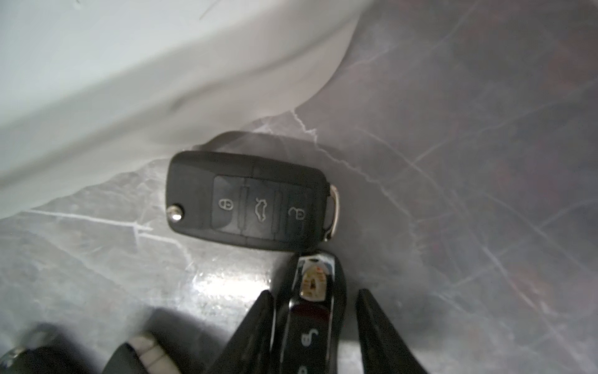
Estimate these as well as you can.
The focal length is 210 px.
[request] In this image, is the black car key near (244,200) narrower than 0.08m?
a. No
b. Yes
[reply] b.
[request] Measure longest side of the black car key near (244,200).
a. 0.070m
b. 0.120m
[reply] a.
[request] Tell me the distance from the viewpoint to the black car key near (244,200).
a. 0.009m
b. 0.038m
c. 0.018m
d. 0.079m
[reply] d.
